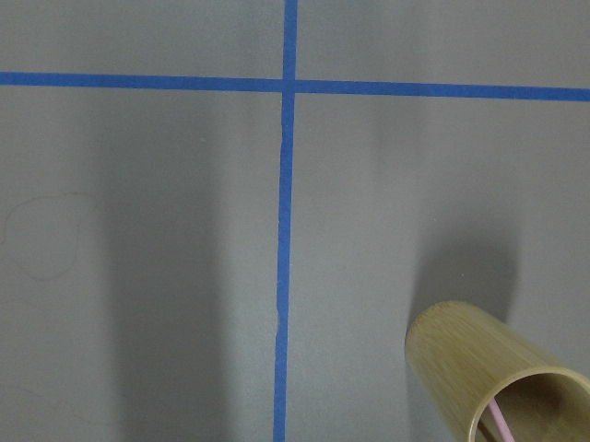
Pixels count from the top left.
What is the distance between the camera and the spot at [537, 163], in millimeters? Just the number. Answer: 345
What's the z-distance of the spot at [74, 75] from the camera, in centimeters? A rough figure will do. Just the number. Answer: 33
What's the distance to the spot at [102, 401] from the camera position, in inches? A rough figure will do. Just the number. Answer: 14
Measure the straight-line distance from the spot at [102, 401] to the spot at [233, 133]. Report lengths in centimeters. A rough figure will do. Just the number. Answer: 25
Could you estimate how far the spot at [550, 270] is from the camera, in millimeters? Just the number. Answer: 354
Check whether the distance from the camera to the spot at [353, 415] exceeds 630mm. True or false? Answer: false
